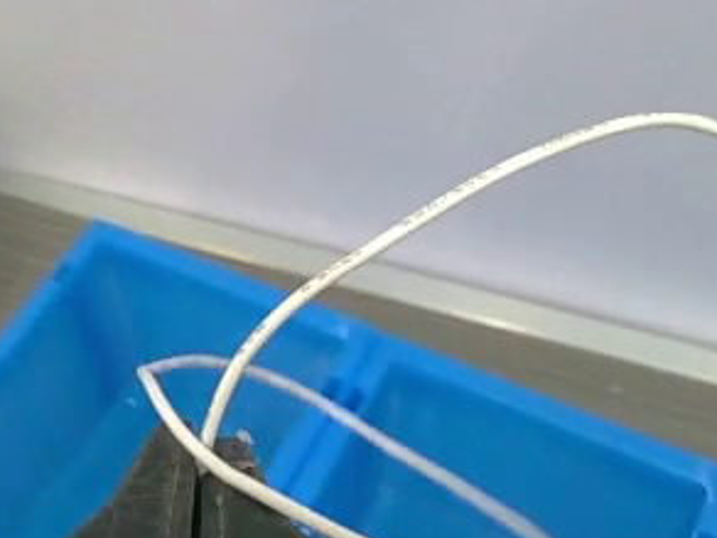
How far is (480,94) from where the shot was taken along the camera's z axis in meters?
0.497

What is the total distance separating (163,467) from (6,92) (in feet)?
1.763

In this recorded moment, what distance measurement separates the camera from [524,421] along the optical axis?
40.0 centimetres

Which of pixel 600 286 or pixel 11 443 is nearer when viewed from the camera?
pixel 11 443

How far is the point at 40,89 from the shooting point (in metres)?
0.589

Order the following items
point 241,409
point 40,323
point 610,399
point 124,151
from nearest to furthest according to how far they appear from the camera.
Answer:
point 40,323
point 241,409
point 610,399
point 124,151

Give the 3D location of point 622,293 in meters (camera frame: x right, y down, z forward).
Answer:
(0.146, 0.015, 0.568)

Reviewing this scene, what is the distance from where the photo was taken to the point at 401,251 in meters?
0.599

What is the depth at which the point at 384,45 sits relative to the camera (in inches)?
19.36

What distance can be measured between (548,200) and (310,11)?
161mm

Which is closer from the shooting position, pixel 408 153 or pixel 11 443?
pixel 11 443

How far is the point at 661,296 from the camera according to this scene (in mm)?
561

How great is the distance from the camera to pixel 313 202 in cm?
59.1

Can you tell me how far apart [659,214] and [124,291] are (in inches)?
10.83

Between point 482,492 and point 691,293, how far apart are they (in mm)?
184

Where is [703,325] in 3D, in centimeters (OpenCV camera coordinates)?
(19.0, 3.3, 56.8)

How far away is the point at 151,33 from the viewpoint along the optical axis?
0.529m

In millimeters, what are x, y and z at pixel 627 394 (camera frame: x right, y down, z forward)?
(143, 68, 540)

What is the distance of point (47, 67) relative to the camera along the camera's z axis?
0.572 meters

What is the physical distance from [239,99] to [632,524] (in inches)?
11.87

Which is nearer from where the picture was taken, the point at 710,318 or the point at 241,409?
the point at 241,409

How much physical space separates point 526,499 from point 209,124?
0.280m

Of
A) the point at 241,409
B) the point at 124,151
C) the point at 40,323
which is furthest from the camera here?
the point at 124,151
